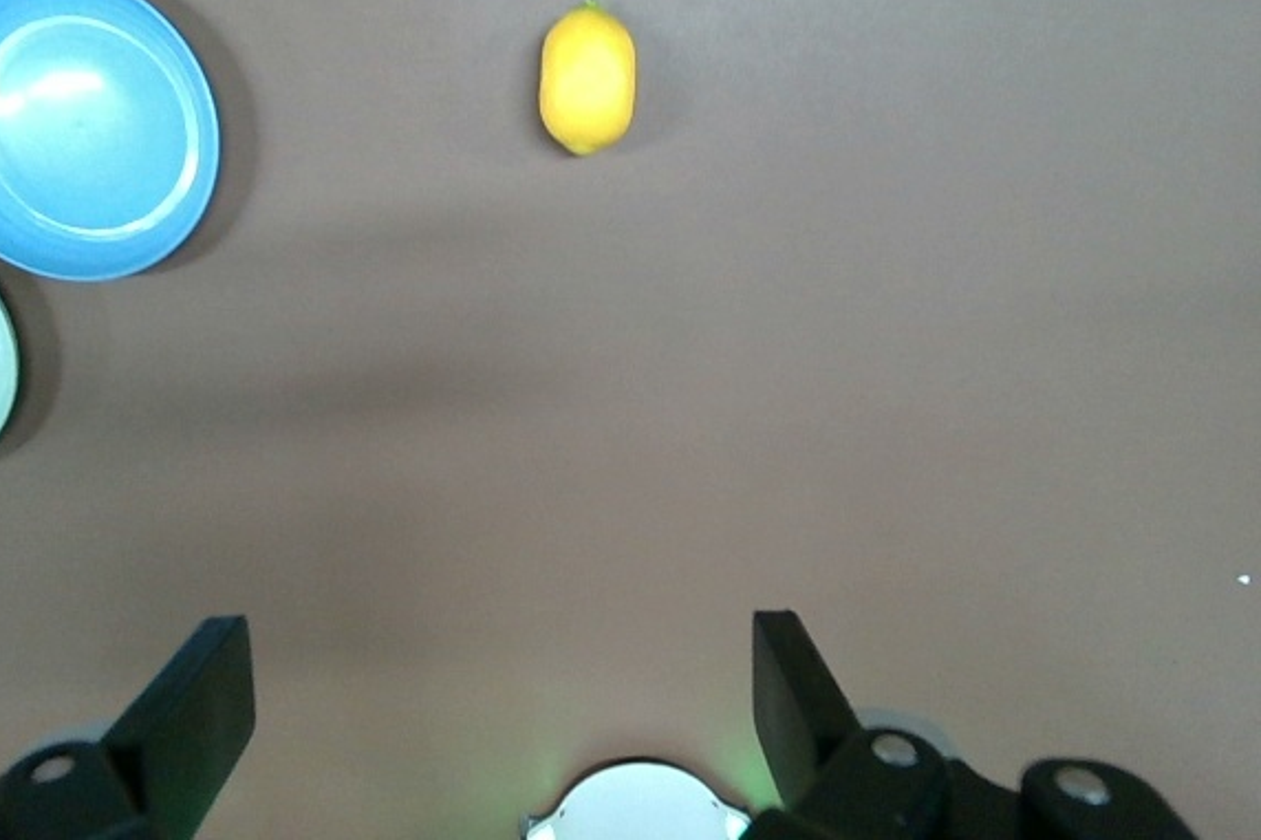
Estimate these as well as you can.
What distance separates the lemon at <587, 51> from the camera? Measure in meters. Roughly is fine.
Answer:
about 0.50 meters
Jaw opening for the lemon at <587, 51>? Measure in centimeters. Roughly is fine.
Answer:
about 6 centimeters
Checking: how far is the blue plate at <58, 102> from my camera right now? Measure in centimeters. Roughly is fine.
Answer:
about 55 centimeters
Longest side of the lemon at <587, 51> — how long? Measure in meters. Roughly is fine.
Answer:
about 0.09 meters
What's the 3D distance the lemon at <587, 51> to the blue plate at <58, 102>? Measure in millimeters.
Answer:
about 346 millimeters
